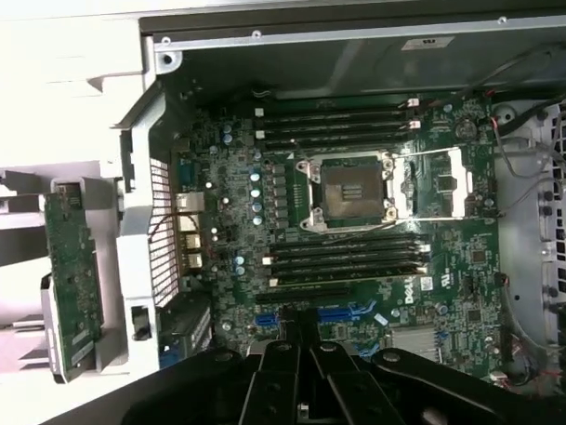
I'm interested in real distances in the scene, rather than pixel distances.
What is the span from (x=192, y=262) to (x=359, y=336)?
0.176 m

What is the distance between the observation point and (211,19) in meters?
0.199

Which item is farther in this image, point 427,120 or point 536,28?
point 427,120

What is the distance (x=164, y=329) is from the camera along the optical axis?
253mm

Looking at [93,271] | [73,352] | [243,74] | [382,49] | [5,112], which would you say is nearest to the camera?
[382,49]

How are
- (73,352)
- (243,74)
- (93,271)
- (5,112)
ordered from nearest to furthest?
1. (243,74)
2. (73,352)
3. (93,271)
4. (5,112)

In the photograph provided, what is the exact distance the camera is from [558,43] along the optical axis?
253 millimetres

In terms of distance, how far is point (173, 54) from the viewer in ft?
0.662

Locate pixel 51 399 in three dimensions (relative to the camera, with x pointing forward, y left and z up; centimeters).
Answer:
(36.4, 23.5, -19.0)

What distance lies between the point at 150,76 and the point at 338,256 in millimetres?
231

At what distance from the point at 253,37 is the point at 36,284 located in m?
0.326

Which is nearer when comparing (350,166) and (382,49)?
(382,49)

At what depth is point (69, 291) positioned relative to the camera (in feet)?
0.990

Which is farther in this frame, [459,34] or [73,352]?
[73,352]

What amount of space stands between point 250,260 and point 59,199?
17.2cm

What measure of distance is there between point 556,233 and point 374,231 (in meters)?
0.188

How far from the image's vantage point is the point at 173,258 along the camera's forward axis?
0.302 meters

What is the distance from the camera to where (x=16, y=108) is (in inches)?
14.24

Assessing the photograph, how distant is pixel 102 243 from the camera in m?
0.362

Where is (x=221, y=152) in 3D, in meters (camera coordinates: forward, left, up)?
(0.350, 0.059, 0.058)

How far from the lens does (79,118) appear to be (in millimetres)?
363

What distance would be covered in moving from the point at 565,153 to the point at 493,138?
2.62 inches

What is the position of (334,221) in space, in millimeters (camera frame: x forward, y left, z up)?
(354, -49, -9)
